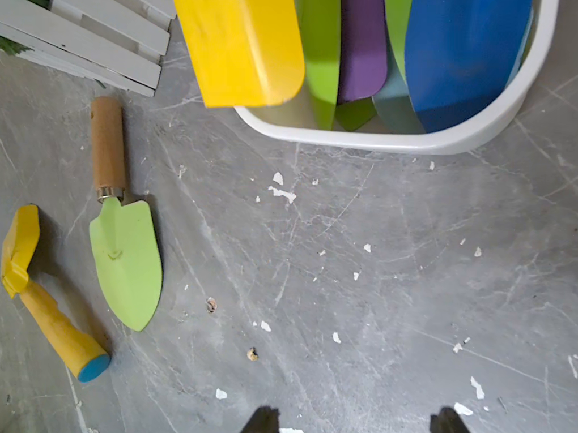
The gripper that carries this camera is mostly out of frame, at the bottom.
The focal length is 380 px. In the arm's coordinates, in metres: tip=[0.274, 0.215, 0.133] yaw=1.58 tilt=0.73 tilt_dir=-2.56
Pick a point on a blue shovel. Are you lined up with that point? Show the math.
Blue shovel: pixel (470, 16)
Going straight down, the gripper lands at: (450, 341)
Gap right in the picture ~ 0.021 m
Gap up in the picture ~ 0.149 m
Picture right, in the arm's axes = (cos(yaw), sin(yaw)) = (cos(1.58), sin(1.58)) = (-0.009, 1.000)
Picture up, in the arm's axes = (-sin(yaw), cos(yaw)) = (-1.000, -0.009)
Move = gap right * picture right + gap up * picture up = 0.021 * (-0.009, 1.000) + 0.149 * (-1.000, -0.009) = (-0.149, 0.020) m
New position = tip + move = (0.274, 0.215) + (-0.149, 0.020) = (0.125, 0.235) m
Length of the move = sqrt((-0.149)**2 + 0.020**2) = 0.150 m
Lined up (within 0.02 m)? 0.150 >= 0.02, so no
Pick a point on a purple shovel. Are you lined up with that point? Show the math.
Purple shovel: pixel (361, 16)
Going straight down, the gripper lands at: (450, 341)
Gap right in the picture ~ -0.034 m
Gap up in the picture ~ 0.162 m
Picture right, in the arm's axes = (cos(yaw), sin(yaw)) = (cos(1.58), sin(1.58)) = (-0.009, 1.000)
Picture up, in the arm's axes = (-sin(yaw), cos(yaw)) = (-1.000, -0.009)
Move = gap right * picture right + gap up * picture up = -0.034 * (-0.009, 1.000) + 0.162 * (-1.000, -0.009) = (-0.162, -0.035) m
New position = tip + move = (0.274, 0.215) + (-0.162, -0.035) = (0.112, 0.180) m
Length of the move = sqrt((-0.162)**2 + (-0.035)**2) = 0.166 m
Lined up (within 0.02 m)? 0.166 >= 0.02, so no
